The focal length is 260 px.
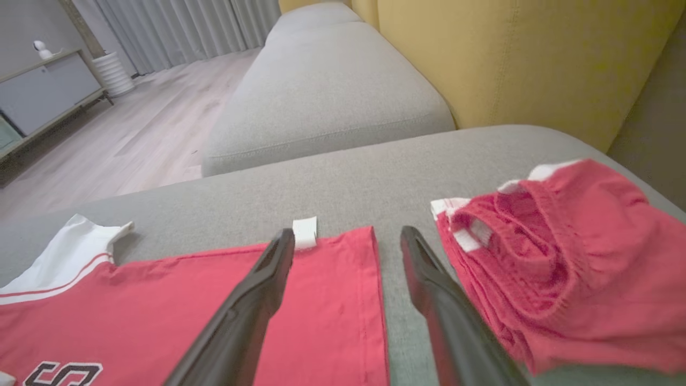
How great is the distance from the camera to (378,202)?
28.1 cm

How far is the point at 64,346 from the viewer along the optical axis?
0.702 feet

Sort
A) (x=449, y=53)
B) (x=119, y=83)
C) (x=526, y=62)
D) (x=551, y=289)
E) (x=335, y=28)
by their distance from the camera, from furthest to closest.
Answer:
1. (x=119, y=83)
2. (x=335, y=28)
3. (x=449, y=53)
4. (x=526, y=62)
5. (x=551, y=289)

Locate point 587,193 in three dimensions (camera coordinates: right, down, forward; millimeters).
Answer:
(191, -16, 201)

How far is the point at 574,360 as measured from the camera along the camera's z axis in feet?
0.461

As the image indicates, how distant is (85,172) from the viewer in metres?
1.411

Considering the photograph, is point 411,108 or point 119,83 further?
point 119,83

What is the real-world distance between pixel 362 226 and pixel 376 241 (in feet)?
0.087

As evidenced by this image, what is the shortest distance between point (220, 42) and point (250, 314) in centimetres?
389.9

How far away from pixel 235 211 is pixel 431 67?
0.607 metres

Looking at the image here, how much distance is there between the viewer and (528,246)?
18.7 cm

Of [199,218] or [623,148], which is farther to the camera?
[623,148]

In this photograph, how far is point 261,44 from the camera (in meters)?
3.096

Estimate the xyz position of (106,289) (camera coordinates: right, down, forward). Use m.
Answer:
(-0.233, 0.074, 0.251)

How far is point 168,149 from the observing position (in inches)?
55.76

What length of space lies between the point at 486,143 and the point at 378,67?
1.447 feet

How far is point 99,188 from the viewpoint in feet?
4.081

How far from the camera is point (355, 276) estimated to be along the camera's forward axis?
0.218 metres

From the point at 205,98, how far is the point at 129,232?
6.720 ft

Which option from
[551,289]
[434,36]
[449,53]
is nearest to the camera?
[551,289]

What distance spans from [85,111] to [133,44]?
45.74 inches

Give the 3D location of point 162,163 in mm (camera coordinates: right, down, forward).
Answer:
(-910, -257, 1311)

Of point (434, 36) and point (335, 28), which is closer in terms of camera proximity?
point (434, 36)
